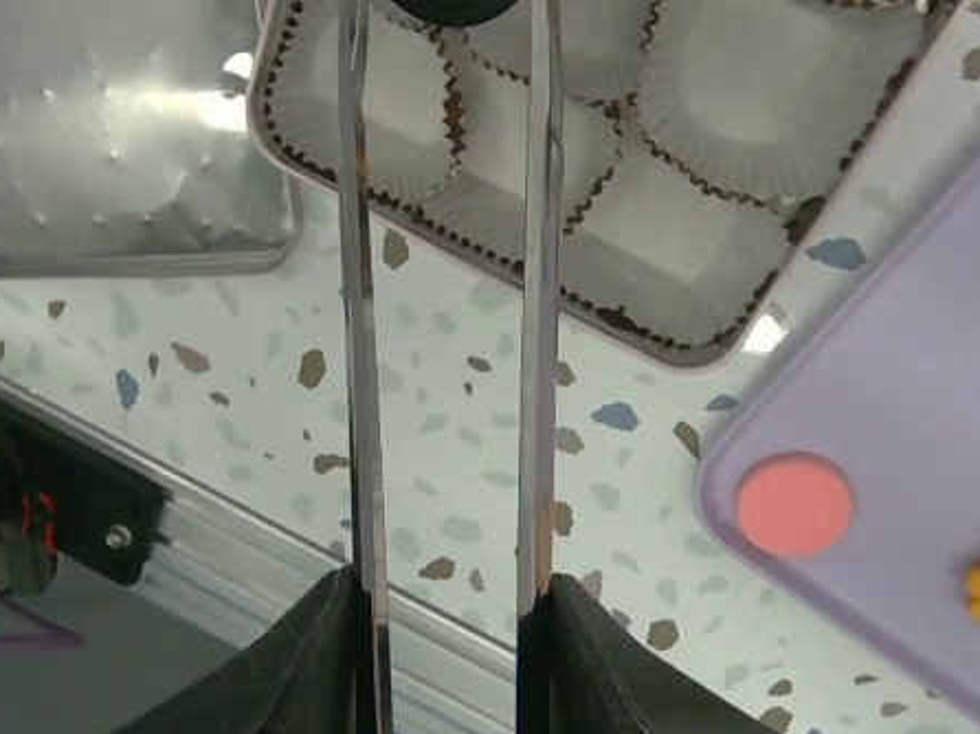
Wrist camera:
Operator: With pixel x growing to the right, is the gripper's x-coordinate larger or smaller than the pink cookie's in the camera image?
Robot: Smaller.
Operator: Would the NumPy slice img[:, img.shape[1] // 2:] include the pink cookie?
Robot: Yes.
